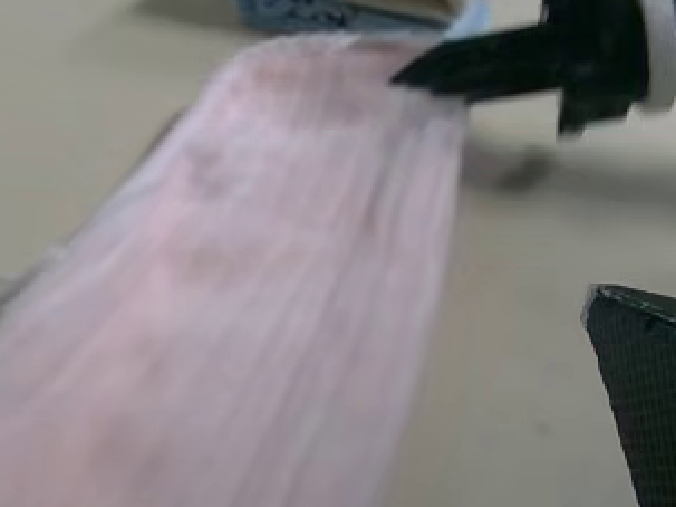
The picture puts the surface at (x=429, y=94) at a depth of 40.7 centimetres.
Seen from the camera, the surface at (x=10, y=249) lies at a depth of 29.4 centimetres.
The actual distance between the surface at (x=273, y=485) and the surface at (x=242, y=224) is close to 11.8 centimetres.
Seen from the camera, of the surface at (x=45, y=94) and the surface at (x=273, y=485) the further one is the surface at (x=45, y=94).
Measured from the camera, the closer of the surface at (x=217, y=112) and the surface at (x=259, y=237) is the surface at (x=259, y=237).
